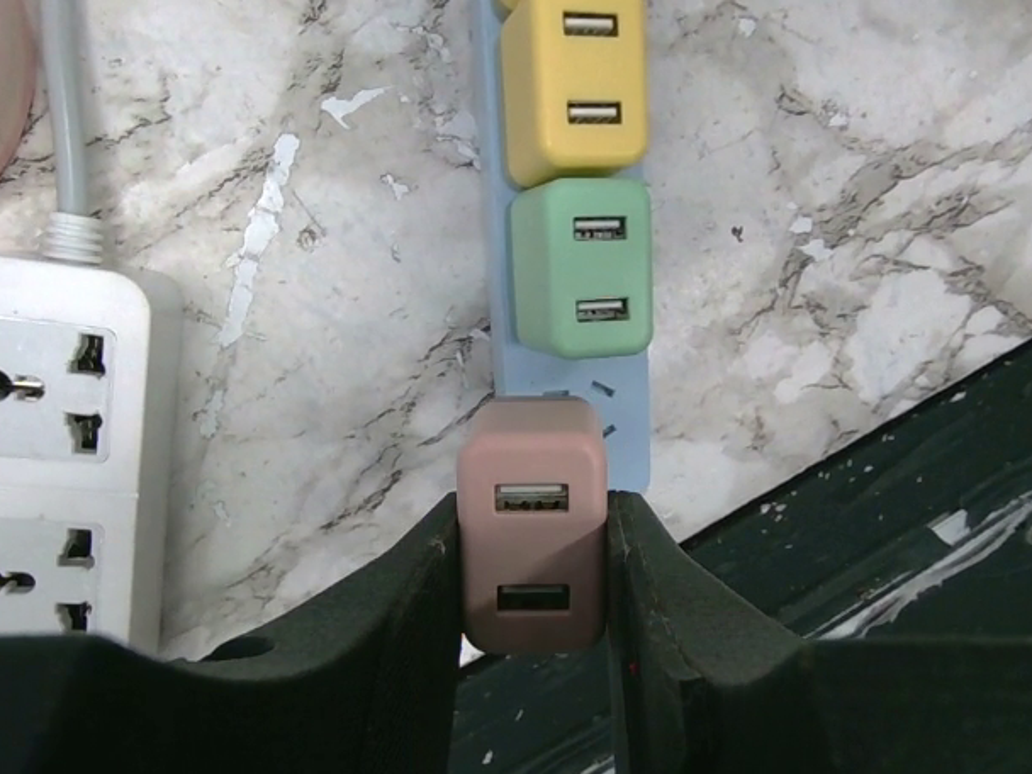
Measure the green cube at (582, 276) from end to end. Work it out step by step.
Actual span ≈ 4.0 cm
Edges: (578, 178), (586, 358)
Span in pixels = sqrt((586 - 578)^2 + (358 - 178)^2) = 180 px
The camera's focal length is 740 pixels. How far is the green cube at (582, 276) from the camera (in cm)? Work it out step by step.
Distance from the camera = focal length * actual span / span in pixels = 740 * 4.0 / 180 = 16.4 cm
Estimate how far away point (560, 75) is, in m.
0.156
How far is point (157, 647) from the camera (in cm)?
22.3
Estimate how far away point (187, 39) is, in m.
0.198
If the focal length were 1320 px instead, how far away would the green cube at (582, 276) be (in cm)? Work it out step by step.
Distance from the camera = focal length * actual span / span in pixels = 1320 * 4.0 / 180 = 29.3 cm
